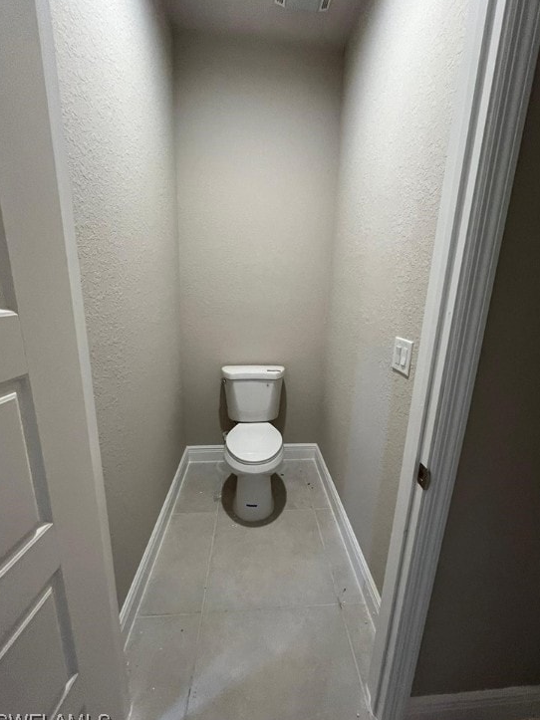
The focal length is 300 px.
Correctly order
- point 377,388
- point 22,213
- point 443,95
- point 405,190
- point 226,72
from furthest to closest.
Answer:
point 226,72, point 377,388, point 405,190, point 443,95, point 22,213

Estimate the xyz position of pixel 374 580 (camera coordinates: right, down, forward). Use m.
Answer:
(0.41, 0.87, 1.17)

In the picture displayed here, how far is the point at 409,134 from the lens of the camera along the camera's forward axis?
3.10 ft

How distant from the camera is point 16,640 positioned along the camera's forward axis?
523 mm

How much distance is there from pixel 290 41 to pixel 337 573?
268cm

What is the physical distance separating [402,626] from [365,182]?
160 cm

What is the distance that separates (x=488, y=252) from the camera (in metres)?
0.55

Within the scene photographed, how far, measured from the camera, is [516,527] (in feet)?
2.38

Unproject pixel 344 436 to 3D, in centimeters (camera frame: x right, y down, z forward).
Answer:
(40, 41, 158)

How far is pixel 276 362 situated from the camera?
203 cm

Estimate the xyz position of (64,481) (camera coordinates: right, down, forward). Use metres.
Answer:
(-0.41, 0.25, 0.61)

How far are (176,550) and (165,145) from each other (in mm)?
2004

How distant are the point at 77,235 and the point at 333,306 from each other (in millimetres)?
1368

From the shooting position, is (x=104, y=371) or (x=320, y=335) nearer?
(x=104, y=371)

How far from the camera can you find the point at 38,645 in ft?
1.88

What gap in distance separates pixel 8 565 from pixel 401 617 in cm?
88

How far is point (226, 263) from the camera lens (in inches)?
72.8

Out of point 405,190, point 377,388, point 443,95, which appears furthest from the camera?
point 377,388

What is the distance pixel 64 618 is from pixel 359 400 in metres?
1.17

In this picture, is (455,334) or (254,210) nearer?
(455,334)

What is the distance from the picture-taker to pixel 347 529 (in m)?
1.46

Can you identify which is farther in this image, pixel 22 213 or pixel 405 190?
pixel 405 190

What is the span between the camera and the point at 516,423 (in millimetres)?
655
